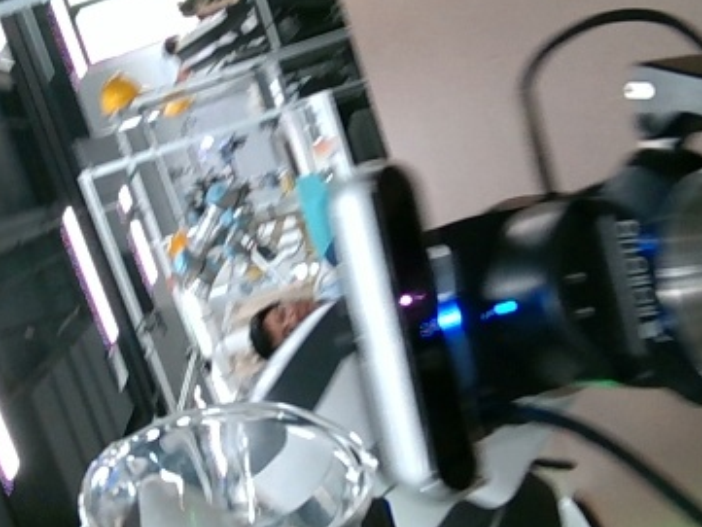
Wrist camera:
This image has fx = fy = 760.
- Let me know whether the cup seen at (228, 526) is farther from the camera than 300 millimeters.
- No
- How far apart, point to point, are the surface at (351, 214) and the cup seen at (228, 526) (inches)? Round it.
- 4 inches
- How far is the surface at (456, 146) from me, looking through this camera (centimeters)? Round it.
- 94 centimeters
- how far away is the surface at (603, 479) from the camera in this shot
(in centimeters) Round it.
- 82 centimeters
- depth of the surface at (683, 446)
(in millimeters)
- 590 millimeters
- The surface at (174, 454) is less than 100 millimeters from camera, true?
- No
